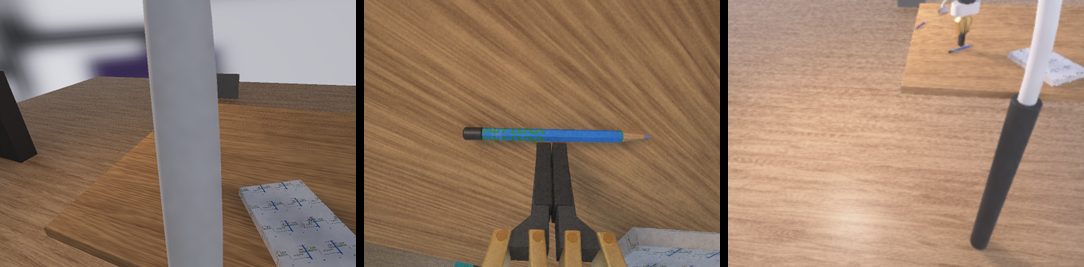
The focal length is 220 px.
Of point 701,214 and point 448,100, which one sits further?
point 701,214

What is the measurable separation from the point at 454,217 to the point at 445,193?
0.157 feet

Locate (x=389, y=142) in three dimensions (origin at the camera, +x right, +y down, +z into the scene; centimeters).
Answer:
(-11.1, 0.7, 15.9)

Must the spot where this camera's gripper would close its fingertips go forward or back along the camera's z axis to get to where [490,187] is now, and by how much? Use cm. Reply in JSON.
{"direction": "forward", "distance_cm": 6.1}

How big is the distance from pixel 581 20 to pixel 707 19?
0.060m

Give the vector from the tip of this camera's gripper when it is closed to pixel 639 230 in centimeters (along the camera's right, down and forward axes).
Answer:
(11.1, 10.3, 12.2)

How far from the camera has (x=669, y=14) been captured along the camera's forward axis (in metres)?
0.103

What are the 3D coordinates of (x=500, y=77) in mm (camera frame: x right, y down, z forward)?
(-24, -32, 124)

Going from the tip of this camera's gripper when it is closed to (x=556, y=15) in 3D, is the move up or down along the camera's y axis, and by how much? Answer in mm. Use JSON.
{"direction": "up", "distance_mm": 68}

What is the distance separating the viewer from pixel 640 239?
253mm

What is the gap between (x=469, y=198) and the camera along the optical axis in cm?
21.2

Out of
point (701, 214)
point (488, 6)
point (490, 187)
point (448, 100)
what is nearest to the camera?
point (488, 6)

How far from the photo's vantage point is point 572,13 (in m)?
0.102

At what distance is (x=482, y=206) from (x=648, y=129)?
0.172 metres

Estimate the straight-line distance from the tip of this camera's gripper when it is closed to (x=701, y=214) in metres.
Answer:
0.214

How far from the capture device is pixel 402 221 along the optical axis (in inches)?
9.59

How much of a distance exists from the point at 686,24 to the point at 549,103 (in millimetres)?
80

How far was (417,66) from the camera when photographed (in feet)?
0.390

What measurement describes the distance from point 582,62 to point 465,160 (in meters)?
0.116

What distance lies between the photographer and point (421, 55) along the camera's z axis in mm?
115

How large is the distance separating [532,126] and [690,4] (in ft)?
0.345

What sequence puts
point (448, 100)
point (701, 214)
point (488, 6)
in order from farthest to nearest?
1. point (701, 214)
2. point (448, 100)
3. point (488, 6)

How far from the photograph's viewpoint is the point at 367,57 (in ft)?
0.379

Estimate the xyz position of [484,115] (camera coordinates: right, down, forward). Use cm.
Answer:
(-3.8, -1.2, 14.3)

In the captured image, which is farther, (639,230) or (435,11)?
(639,230)

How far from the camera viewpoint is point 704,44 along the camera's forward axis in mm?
113

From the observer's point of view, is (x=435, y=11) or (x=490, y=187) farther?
(x=490, y=187)
